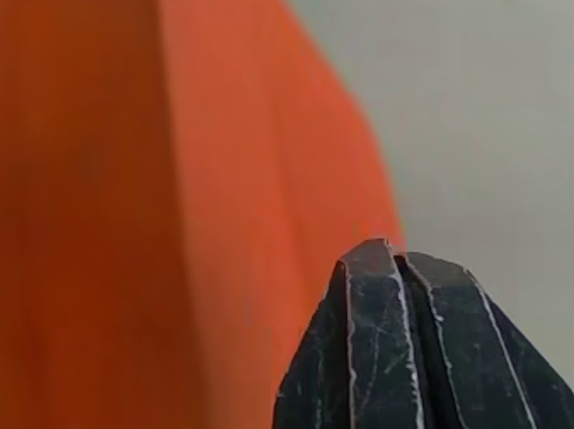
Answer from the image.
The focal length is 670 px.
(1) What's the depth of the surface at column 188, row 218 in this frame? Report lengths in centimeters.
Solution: 11.2 centimeters.
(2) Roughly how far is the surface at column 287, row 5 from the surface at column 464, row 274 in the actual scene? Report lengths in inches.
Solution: 4.4 inches.
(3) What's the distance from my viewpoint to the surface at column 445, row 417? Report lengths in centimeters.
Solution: 6.1 centimeters.
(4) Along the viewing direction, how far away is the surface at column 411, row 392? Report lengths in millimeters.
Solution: 62 millimeters.
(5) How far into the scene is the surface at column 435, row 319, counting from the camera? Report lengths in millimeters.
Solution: 70 millimeters.
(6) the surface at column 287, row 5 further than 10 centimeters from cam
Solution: Yes.
